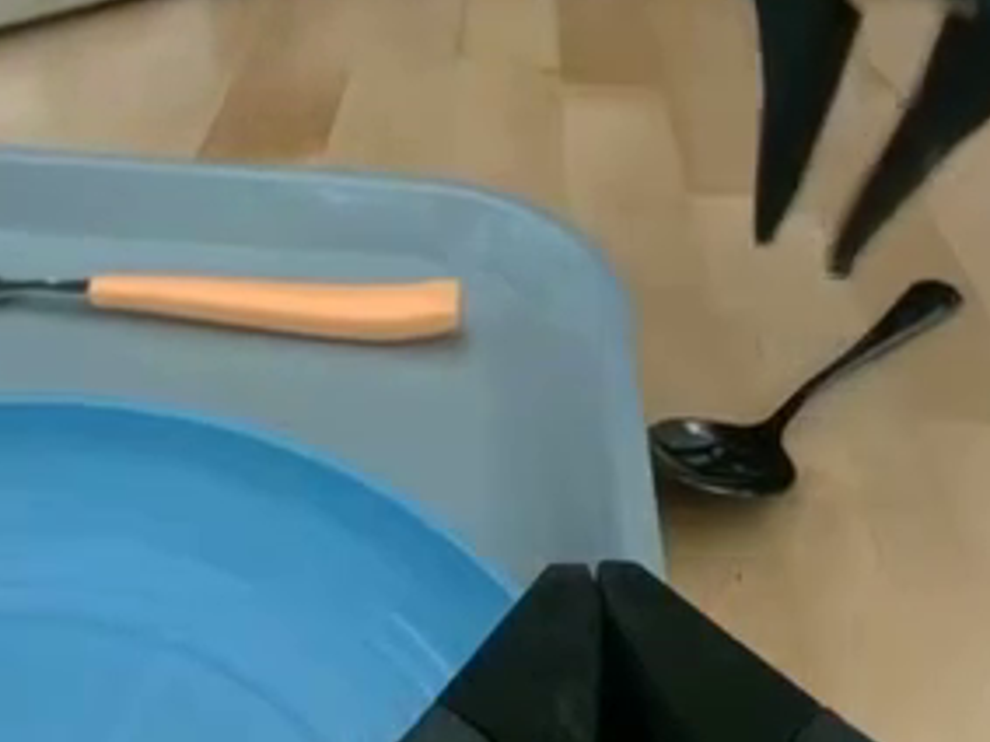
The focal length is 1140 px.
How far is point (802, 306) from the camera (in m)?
0.381
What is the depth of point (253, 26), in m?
0.540
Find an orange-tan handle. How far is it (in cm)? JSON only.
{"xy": [348, 313], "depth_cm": 33.8}
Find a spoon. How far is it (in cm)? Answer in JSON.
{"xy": [722, 456], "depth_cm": 30.4}
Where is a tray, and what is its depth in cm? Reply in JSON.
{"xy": [488, 421], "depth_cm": 31.5}
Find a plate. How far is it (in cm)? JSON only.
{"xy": [43, 614], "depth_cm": 24.5}
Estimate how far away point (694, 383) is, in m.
0.340
